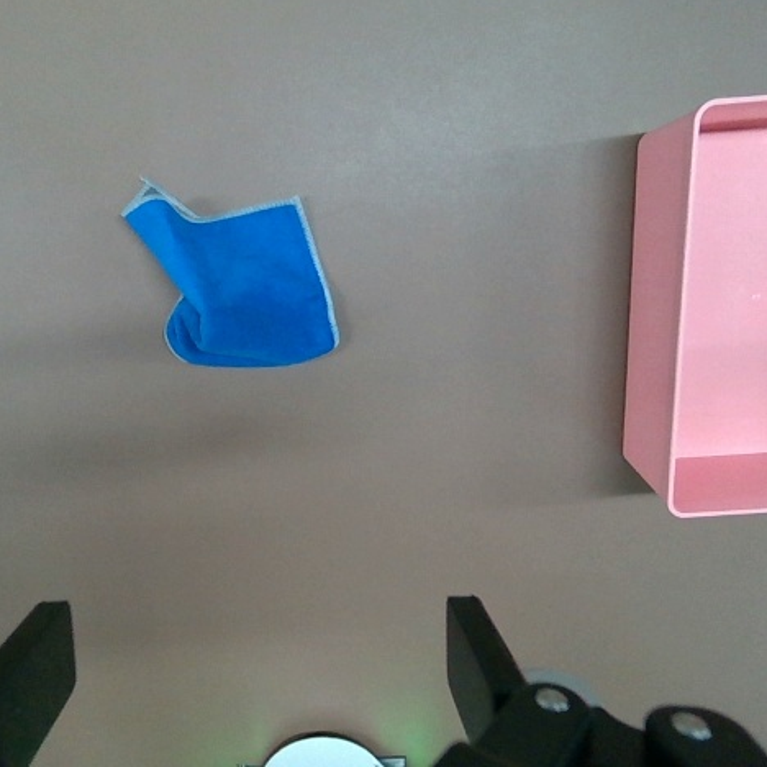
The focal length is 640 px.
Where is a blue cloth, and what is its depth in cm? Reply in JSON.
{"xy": [256, 308], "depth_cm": 55.1}
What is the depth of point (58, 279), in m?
0.58
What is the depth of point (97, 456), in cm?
62.5
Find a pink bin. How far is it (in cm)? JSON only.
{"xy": [725, 381], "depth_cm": 58.8}
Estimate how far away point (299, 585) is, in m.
0.65
